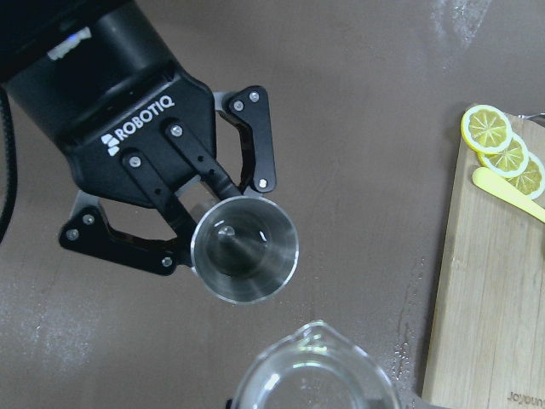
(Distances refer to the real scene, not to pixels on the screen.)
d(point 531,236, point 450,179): 10.7 centimetres.
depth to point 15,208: 37.7 centimetres.
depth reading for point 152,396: 36.9 centimetres.
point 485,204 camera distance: 43.4 centimetres.
